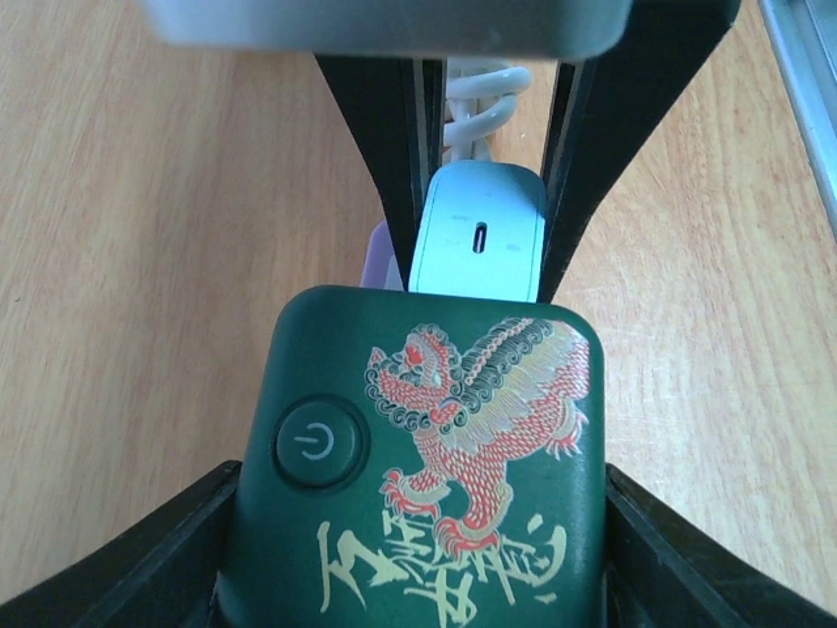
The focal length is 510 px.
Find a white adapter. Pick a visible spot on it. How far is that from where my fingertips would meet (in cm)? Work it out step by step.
Where the fingertips would meet: at (417, 491), depth ≈ 9.5 cm
White adapter: at (480, 232), depth ≈ 11.4 cm
Forward = object depth − fingertip depth = 11.4 − 9.5 = 1.9 cm
Right of the fingertips ≈ 1.4 cm
Down from the fingertips ≈ -5.1 cm
Total distance = √(forward² + right² + down²) = √(1.9² + 1.4² + (-5.1)²) = 5.6 cm
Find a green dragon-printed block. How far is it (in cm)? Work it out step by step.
Position in the image: (458, 516)
Opposite edges: (246, 456), (603, 460)
Size in pixels = √((603 − 246)² + (460 − 456)²) = 357 px
Actual size ≈ 5.5 cm
Depth = focal length × actual size / size in pixels = 510 × 5.5 / 357 = 7.9 cm
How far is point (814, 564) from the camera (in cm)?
15.4
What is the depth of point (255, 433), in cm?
8.2
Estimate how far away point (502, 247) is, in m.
0.111
